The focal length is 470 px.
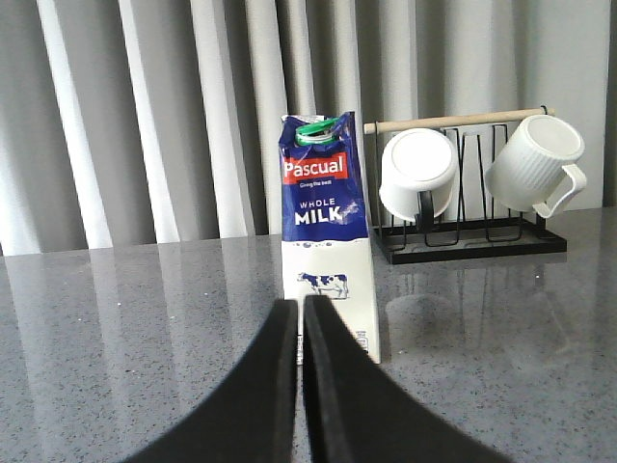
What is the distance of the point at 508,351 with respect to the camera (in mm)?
388

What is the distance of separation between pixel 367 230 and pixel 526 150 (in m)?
0.307

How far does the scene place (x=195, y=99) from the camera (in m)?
0.786

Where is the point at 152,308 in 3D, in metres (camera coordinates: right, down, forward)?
(-0.175, 0.110, 0.532)

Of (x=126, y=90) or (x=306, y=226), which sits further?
(x=126, y=90)

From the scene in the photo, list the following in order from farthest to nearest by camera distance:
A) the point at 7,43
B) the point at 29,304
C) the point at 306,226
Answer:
the point at 7,43, the point at 29,304, the point at 306,226

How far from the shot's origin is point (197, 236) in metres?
0.812

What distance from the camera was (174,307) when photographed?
20.86 inches

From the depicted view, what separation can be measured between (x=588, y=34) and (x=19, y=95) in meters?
0.906

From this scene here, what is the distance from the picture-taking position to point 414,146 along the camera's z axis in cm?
57.0

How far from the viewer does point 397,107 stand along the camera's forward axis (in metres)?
0.777

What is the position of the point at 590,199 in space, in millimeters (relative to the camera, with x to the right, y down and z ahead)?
(471, -19, 798)

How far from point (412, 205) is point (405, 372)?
0.842 feet

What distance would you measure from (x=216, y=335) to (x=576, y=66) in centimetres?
69.0

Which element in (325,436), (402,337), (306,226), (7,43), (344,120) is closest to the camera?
(325,436)

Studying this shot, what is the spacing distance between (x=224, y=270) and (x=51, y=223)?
37.2 centimetres

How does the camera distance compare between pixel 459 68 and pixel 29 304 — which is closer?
pixel 29 304

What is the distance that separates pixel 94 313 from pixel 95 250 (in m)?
0.279

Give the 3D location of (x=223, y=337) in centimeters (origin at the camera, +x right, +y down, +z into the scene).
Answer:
(-8.2, 12.1, 45.2)

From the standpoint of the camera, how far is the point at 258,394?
7.2 centimetres

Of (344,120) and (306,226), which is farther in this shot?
(344,120)

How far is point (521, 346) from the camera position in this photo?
394 millimetres

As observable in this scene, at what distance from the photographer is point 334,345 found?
0.291 feet
